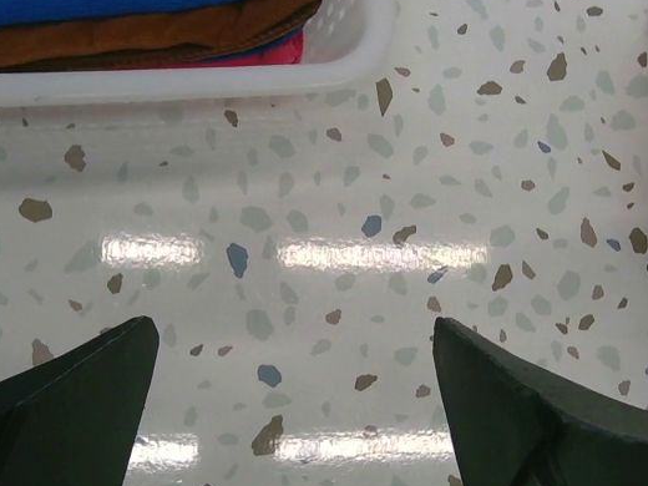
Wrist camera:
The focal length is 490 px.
Input: What distance is the point at (462, 320) from the camera at?
Output: Approx. 31.9 centimeters
Input: Tell me the depth offset from the point at (11, 444) to the point at (572, 208).
Output: Approx. 26.7 centimeters
Input: What is the distance between the camera and the point at (339, 238)?
Output: Approx. 31.4 centimeters
Input: Estimate the camera's range to the point at (181, 186).
Output: Approx. 30.2 centimeters
Input: For this image, determine the depth of the point at (79, 155).
Output: Approx. 29.5 centimeters
Input: In this picture, how far from the camera is the point at (495, 242)?
Output: Approx. 33.0 centimeters
